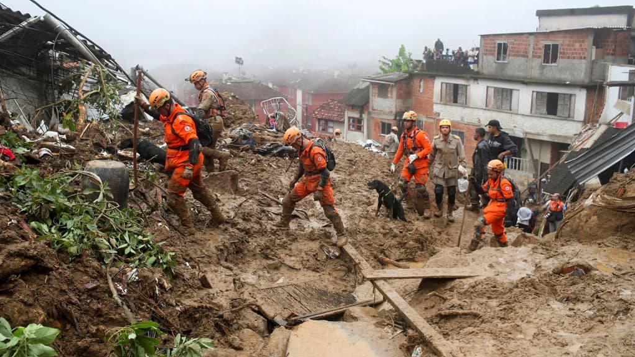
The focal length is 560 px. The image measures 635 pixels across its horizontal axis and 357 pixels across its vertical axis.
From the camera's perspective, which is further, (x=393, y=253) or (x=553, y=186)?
(x=553, y=186)

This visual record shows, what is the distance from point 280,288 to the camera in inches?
264

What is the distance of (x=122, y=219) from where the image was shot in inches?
230

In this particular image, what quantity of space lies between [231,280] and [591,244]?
4.54 metres

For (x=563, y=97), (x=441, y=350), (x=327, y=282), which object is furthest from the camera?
(x=563, y=97)

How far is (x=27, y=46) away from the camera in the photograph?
30.4 feet

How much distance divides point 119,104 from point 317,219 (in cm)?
437

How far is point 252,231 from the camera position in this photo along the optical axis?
26.6 feet

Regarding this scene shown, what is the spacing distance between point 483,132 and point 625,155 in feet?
8.33

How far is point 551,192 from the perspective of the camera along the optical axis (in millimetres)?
17117

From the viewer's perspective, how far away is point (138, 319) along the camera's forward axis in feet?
14.8

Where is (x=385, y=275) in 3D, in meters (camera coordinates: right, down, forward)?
(0.78, 1.12, 6.50)

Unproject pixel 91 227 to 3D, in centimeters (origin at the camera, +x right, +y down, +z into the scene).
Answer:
(-211, 46, 525)

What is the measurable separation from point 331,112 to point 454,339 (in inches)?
1517

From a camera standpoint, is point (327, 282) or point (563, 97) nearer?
point (327, 282)

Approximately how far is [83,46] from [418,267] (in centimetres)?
677

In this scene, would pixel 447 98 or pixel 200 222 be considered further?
pixel 447 98

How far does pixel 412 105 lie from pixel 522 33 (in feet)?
28.5

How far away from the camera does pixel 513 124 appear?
30926 mm

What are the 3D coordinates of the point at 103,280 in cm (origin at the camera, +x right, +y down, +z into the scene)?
(-178, 85, 471)

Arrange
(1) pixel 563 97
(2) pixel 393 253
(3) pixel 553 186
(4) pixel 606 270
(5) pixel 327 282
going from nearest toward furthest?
1. (4) pixel 606 270
2. (5) pixel 327 282
3. (2) pixel 393 253
4. (3) pixel 553 186
5. (1) pixel 563 97

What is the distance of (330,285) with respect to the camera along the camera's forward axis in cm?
719

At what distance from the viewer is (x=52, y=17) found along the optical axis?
30.9ft
